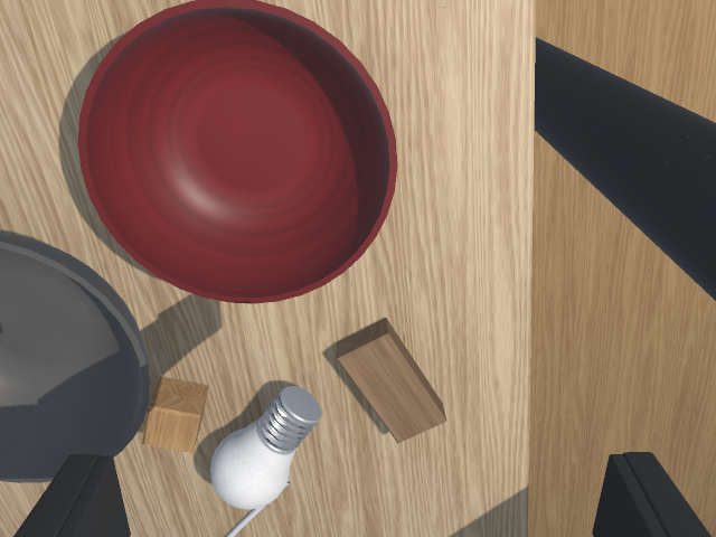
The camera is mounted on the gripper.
Q: How far forward, along the gripper's axis, is the bowl at [237, 150] from the tips of the jaws (cm)? Roughly is fine.
A: 20 centimeters
Q: How far forward, along the gripper's axis, is the bowl at [64, 363] from the tips of the jaws (cm)? Roughly is fine.
A: 20 centimeters
Q: How far forward, along the gripper's axis, is the block at [391, 380] from the tips of the jaws (cm)? Roughly is fine.
A: 19 centimeters
Q: How far forward, along the gripper's axis, is the cube at [175, 414] from the tips of the jaws (cm)? Roughly is fine.
A: 18 centimeters
Q: How far forward, along the gripper's axis, is the bulb at [264, 451] from the tips of the jaws (cm)? Roughly is fine.
A: 17 centimeters
Q: How far forward, along the gripper's axis, is the point at [621, 154] from the tips of the jaws (cm)? Roughly is fine.
A: 38 centimeters
Q: Relative to the gripper, is the cube at [175, 414] on the left?
A: yes
Q: Looking at the fingertips, which is closer: the point at [285, 17] or the point at [293, 63]?
A: the point at [285, 17]
